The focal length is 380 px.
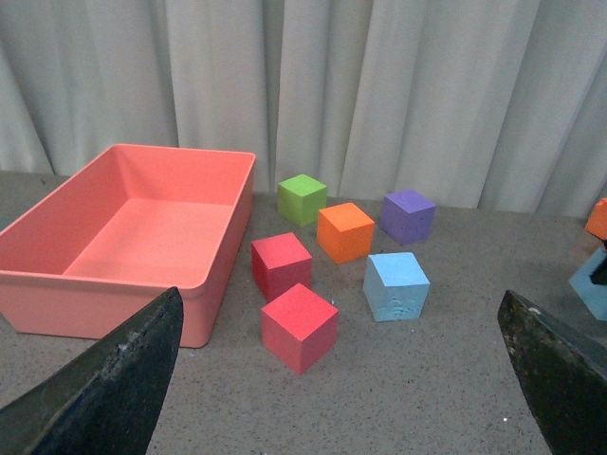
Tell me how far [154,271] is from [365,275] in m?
0.29

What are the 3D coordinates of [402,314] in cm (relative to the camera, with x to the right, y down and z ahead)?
(12.3, 10.0, 46.5)

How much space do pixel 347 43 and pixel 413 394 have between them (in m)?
0.52

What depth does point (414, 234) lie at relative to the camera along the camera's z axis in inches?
23.88

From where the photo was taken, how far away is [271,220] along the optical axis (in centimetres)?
65.7

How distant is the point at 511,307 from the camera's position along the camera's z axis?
95 millimetres

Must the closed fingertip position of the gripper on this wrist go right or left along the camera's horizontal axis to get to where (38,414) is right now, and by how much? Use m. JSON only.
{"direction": "left", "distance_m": 0.052}

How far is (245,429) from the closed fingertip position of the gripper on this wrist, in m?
0.30

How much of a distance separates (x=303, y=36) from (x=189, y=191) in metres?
0.32

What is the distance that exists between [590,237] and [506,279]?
0.25 meters

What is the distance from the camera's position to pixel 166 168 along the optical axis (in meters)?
0.65

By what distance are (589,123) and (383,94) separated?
35.6cm

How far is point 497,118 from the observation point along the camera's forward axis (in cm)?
61.9

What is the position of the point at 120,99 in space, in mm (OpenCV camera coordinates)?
(-315, -233, 652)

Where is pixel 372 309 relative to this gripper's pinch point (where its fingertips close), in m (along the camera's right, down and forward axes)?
(0.077, 0.078, 0.376)

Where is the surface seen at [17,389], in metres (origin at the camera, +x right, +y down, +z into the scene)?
(-0.281, 0.154, 0.369)

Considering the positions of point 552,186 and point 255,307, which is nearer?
point 255,307

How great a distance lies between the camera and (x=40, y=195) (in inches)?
27.07

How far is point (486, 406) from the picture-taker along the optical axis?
0.38 meters

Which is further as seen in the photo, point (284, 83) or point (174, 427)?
point (284, 83)

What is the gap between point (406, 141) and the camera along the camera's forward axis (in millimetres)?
679

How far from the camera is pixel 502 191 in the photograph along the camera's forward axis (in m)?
0.71

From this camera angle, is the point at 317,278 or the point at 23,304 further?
the point at 317,278

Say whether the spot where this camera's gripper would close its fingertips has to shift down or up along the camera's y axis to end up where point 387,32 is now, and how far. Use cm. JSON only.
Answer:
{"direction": "up", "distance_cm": 31.8}

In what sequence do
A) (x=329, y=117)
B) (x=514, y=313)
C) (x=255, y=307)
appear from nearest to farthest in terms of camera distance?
1. (x=514, y=313)
2. (x=255, y=307)
3. (x=329, y=117)

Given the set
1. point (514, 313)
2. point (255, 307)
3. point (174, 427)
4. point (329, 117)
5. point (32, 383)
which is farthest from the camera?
point (329, 117)

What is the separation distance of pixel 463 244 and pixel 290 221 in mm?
290
